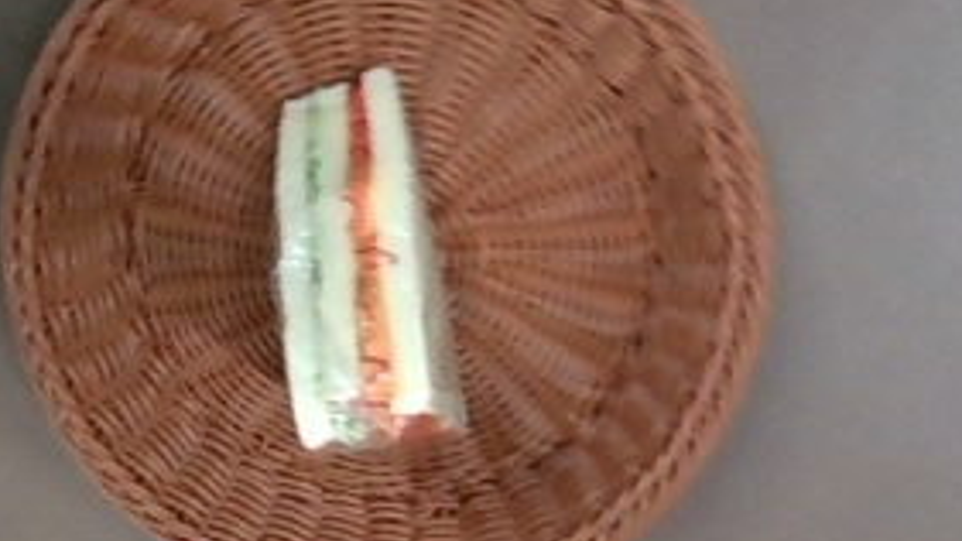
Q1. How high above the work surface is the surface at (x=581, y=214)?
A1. 0.7 in

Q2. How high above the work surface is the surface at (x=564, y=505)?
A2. 1.6 in

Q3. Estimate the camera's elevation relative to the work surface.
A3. 21.5 in

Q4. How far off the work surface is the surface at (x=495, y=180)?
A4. 0.8 in

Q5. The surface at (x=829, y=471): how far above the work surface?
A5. 0.0 in

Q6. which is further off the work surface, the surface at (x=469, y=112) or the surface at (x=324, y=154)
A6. The surface at (x=324, y=154)

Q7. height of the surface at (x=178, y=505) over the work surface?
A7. 1.8 in

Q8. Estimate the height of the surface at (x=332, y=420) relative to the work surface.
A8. 4.9 in

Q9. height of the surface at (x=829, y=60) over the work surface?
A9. 0.0 in

